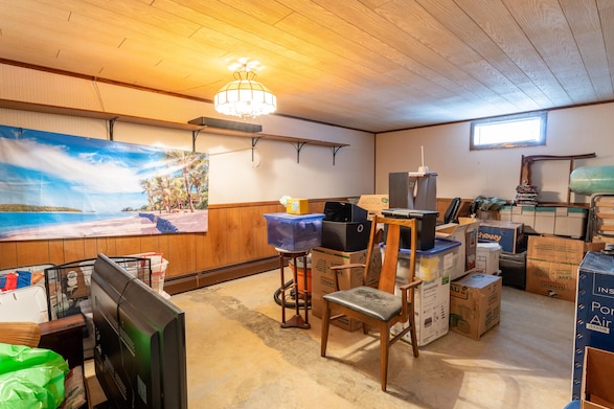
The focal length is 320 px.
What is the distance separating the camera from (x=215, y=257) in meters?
4.03

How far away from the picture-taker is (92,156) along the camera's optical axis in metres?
3.03

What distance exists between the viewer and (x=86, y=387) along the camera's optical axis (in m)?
1.04

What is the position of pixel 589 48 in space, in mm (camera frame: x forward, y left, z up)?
(2426, -2119, 1171)

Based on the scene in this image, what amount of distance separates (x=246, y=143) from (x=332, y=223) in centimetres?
200

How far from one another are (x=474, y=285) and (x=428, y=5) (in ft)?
7.09

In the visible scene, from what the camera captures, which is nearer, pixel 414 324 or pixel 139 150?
pixel 414 324

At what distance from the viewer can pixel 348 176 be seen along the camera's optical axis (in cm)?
602

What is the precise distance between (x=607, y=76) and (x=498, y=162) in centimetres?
195

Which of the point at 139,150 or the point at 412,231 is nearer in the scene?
the point at 412,231

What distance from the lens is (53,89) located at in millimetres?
2750

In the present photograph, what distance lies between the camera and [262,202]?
4547 millimetres

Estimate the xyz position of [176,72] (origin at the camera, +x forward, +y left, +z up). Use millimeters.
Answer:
(2874, 1192, 1201)

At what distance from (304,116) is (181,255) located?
2679mm

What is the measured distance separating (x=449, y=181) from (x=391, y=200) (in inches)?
107

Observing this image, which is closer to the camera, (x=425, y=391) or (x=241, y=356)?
(x=425, y=391)

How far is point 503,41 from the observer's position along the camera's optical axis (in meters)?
2.28

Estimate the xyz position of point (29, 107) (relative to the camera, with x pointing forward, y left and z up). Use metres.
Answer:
(2.61, 2.31, 0.81)

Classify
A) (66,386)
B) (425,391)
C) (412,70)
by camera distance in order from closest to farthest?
(66,386), (425,391), (412,70)

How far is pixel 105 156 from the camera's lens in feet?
10.2

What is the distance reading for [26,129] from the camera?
8.75 ft

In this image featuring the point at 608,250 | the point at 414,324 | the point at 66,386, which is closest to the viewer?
the point at 66,386

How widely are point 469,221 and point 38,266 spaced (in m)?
4.05
